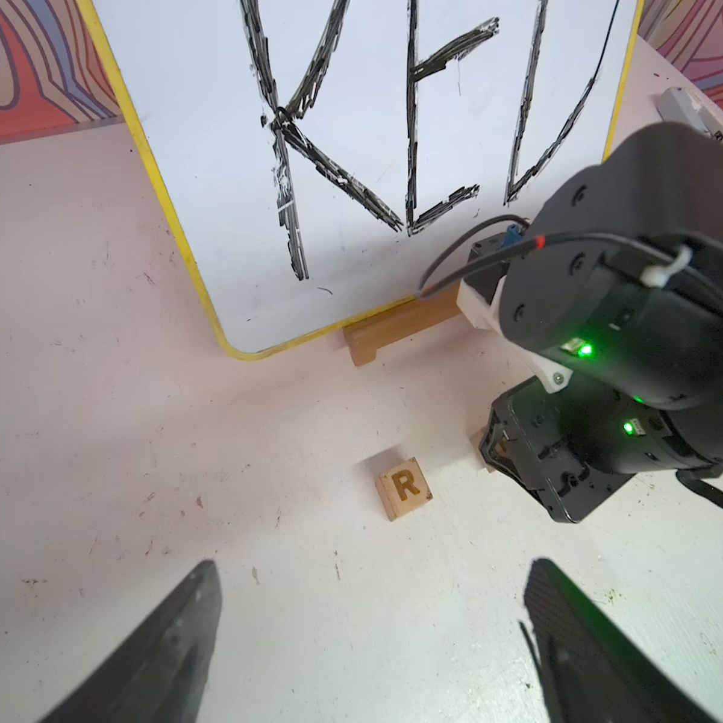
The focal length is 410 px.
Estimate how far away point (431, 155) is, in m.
0.276
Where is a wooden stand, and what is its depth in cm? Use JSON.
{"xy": [369, 335], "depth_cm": 32.1}
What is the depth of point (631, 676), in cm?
6.3
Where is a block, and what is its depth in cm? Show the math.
Position in the image: (401, 485)
Endpoints: (381, 499), (424, 478)
Span in pixels = √((424 − 381)² + (499 − 478)²) = 48 px
Physical span ≈ 3.4 cm
Distance from the camera = focal length × physical span ÷ span in pixels = 410 × 3.4 ÷ 48 = 29.0 cm
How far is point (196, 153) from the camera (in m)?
0.212
